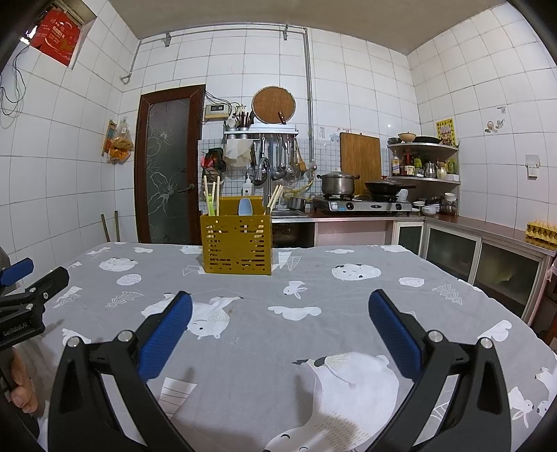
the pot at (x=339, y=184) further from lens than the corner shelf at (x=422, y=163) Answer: Nope.
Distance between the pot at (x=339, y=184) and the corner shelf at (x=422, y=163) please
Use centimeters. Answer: Approximately 107.7 cm.
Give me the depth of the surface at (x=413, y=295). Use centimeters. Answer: Approximately 32.1 cm.
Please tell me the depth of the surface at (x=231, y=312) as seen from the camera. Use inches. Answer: Approximately 12.0 in.
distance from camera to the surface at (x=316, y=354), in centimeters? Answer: Approximately 21.5 cm.
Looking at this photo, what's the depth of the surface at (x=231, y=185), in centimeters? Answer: Approximately 169.7 cm.
